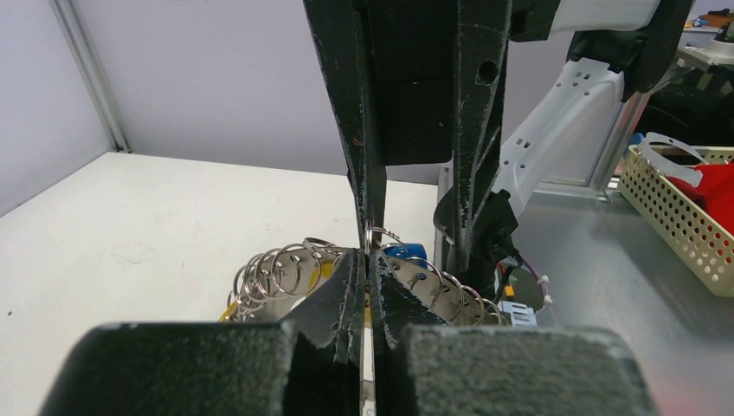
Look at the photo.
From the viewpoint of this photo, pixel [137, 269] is fifty-one centimetres away.
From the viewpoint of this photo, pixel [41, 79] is sixty-six centimetres away.
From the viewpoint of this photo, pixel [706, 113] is one hundred ninety-two centimetres away.
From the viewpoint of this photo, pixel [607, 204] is sixty-six centimetres away.
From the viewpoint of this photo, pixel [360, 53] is sixteen centimetres away.
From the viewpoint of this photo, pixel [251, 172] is seventy-two centimetres away.
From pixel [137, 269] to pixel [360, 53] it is forty-nine centimetres.
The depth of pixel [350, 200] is sixty-five centimetres.
